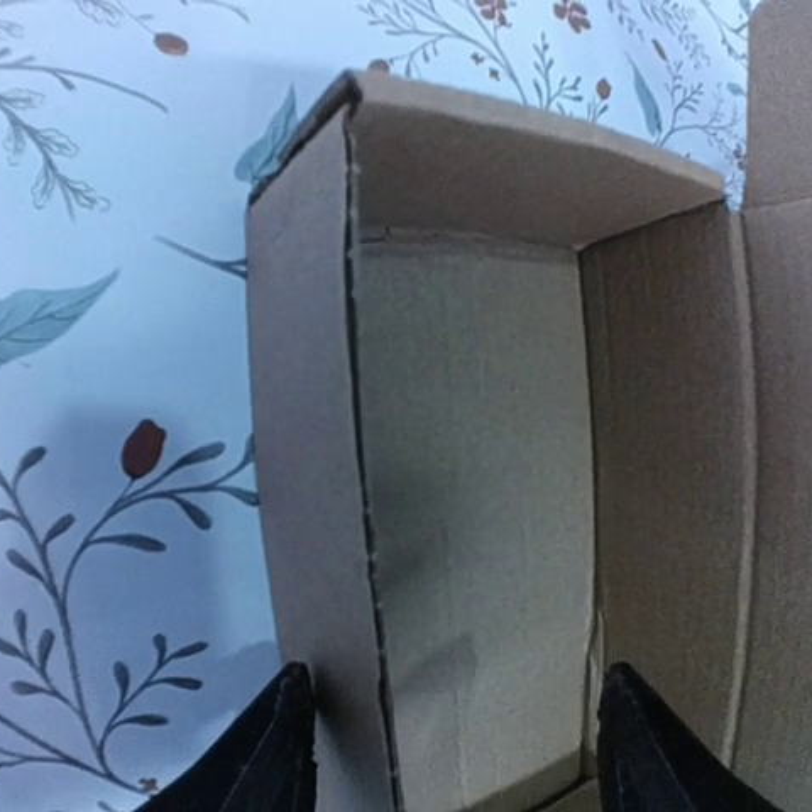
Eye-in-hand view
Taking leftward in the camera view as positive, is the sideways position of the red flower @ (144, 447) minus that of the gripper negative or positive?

positive

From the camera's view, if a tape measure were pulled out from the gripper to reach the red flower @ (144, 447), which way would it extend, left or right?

left

